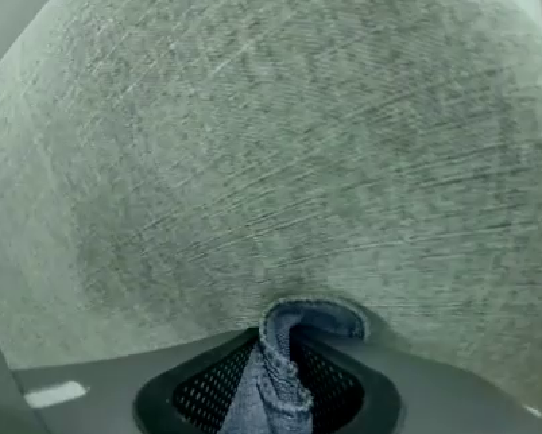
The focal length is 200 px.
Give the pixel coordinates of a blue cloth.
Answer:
(259, 430)

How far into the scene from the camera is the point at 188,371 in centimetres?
6.1

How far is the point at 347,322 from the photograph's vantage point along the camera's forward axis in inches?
3.43

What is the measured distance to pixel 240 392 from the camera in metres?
0.08

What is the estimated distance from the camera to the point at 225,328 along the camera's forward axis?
103 mm

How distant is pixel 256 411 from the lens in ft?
0.25
